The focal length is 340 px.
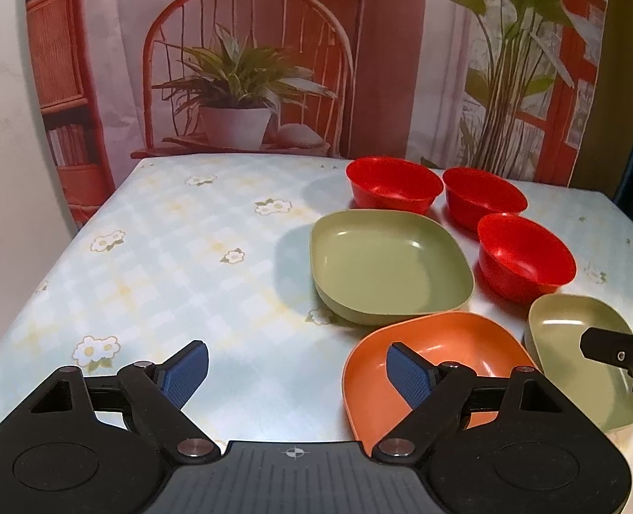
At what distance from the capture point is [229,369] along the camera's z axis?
9.25 inches

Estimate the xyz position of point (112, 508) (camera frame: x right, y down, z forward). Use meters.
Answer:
(-0.032, 0.040, 0.036)

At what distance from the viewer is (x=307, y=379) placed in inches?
9.18

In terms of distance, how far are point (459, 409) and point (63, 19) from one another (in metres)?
0.852

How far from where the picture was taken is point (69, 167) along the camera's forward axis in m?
0.663

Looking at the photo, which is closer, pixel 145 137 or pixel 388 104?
pixel 388 104

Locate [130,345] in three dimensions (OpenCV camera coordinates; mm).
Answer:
(-149, 72, 241)

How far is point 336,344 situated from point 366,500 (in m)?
0.216

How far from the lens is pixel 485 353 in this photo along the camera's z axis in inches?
9.41

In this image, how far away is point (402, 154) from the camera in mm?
624

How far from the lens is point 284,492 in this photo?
0.047 meters

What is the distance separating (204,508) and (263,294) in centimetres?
25.7

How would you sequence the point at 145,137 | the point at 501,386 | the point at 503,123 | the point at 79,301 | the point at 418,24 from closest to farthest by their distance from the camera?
1. the point at 501,386
2. the point at 79,301
3. the point at 418,24
4. the point at 503,123
5. the point at 145,137

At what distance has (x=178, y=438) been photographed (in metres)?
0.059

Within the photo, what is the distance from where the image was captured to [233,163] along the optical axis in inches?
20.21

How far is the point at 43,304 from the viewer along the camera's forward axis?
263 mm

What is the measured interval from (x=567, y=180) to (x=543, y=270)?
0.444 meters

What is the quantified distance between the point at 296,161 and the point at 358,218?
0.221 meters

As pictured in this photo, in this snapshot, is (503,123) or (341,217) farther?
(503,123)

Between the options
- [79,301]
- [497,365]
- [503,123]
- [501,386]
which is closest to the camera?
[501,386]

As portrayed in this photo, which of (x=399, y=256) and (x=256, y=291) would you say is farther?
(x=399, y=256)

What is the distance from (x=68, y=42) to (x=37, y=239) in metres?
0.585

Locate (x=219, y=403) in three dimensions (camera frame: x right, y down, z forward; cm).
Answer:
(-6.6, 10.0, 21.3)
